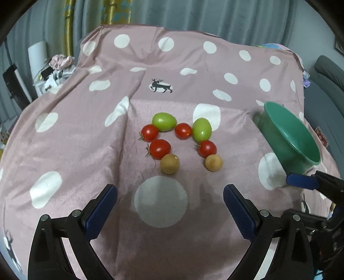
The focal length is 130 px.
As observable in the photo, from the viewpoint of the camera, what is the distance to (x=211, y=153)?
199 mm

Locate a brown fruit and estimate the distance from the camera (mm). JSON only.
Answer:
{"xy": [169, 164], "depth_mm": 172}

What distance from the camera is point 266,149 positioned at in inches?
8.15

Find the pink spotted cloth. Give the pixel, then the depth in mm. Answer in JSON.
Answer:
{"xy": [86, 133], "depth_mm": 205}

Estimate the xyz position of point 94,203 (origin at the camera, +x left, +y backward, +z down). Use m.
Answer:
(0.053, -0.075, 0.039)

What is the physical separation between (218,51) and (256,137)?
488 mm

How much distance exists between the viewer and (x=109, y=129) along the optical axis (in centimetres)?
19.6

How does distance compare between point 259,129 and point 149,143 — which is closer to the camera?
point 149,143

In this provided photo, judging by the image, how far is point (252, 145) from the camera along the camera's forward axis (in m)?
0.22

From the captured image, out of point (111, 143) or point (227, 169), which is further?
point (227, 169)

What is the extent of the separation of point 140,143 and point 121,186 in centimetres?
7.9

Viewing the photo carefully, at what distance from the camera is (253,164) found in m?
0.20

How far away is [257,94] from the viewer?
478mm

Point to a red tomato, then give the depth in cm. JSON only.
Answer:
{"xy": [150, 132], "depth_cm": 20.5}

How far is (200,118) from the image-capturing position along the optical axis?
0.23 meters

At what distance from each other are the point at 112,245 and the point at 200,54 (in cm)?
65.5

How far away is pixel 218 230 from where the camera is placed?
0.14 metres

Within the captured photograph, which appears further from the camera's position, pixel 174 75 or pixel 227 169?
pixel 174 75

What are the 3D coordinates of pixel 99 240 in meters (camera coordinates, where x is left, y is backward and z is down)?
(0.071, -0.092, 0.092)

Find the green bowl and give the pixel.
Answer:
(288, 138)

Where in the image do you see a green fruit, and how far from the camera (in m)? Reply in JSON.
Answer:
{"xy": [164, 121], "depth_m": 0.220}

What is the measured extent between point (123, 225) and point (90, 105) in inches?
10.45
